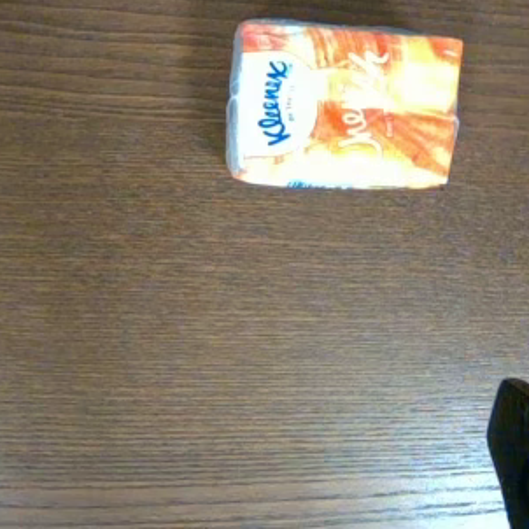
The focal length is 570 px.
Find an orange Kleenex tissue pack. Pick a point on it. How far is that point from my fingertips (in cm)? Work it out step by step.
Where the fingertips would meet: at (207, 415), depth ≈ 9.5 cm
Orange Kleenex tissue pack: at (342, 107), depth ≈ 18.8 cm
Forward = object depth - fingertip depth = 18.8 - 9.5 = 9.3 cm
Right of the fingertips ≈ 4.4 cm
Down from the fingertips ≈ -6.9 cm
Straight-line distance = sqrt(forward^2 + right^2 + down^2) = sqrt(9.3^2 + 4.4^2 + (-6.9)^2) = 12.4 cm
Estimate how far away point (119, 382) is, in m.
0.218
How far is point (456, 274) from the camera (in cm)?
22.2
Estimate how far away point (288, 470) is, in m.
0.225
